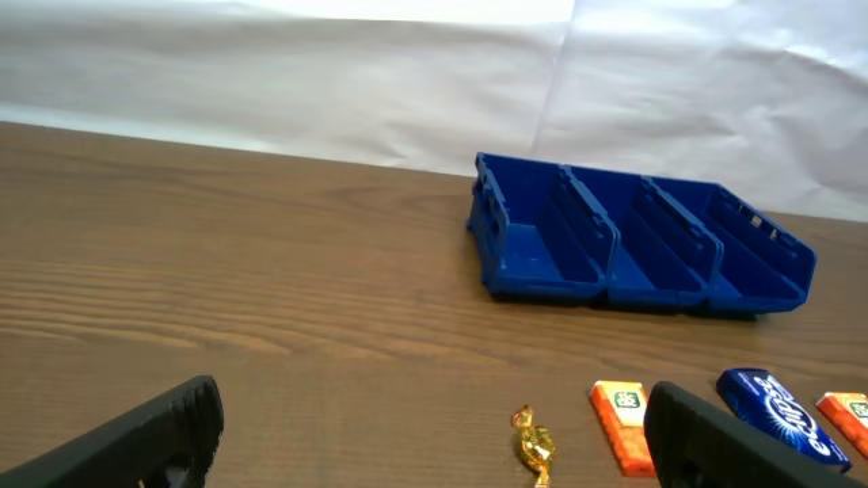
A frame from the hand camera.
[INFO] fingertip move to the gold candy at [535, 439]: Right by 2.5 in, then down by 6.1 in, then forward by 4.8 in.
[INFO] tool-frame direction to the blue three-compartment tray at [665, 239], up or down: Down.
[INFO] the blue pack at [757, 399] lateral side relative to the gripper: Right.
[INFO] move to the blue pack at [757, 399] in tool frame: Right by 9.1 in, then down by 6.3 in, then forward by 6.4 in.
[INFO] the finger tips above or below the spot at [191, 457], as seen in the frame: Above.
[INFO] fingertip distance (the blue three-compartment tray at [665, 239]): 16.8 in.
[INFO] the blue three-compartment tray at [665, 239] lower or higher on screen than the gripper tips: Higher.
